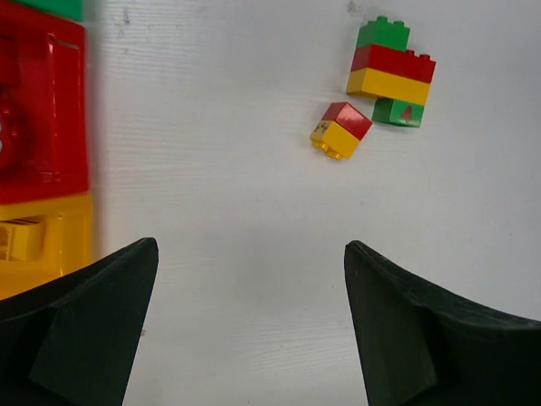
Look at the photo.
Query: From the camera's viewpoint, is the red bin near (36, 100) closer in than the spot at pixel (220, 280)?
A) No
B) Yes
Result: B
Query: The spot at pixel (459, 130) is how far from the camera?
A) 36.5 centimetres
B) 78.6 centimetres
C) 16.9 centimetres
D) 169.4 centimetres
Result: A
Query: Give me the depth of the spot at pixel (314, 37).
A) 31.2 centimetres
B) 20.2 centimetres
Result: A
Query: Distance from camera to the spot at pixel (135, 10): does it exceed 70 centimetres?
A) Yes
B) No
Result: B
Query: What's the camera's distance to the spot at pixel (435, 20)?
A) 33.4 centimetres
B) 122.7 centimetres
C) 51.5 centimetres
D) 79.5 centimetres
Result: A
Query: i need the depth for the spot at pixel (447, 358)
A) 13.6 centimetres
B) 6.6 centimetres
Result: B
